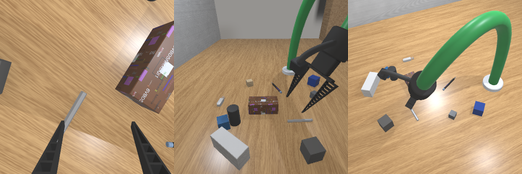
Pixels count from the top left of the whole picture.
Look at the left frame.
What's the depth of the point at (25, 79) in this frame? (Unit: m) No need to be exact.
0.20 m.
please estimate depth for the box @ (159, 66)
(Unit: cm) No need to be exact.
19 cm.
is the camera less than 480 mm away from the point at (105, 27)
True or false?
True.
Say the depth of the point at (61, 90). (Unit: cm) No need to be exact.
21 cm.
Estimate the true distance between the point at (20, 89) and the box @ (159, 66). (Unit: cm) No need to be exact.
17 cm.
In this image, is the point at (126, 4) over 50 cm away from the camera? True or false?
False.
